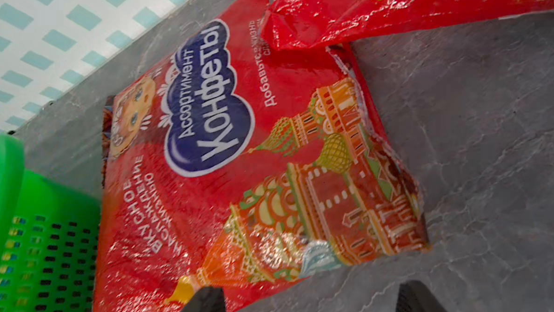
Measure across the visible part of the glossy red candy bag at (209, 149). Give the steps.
True span: about 18.1 cm
Endpoints: (175, 53), (262, 297)
Apparent span = sqrt((262 - 175)^2 + (297 - 53)^2) = 259 px
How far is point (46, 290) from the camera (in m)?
0.214
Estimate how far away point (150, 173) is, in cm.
20.4
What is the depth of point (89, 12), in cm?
40.9
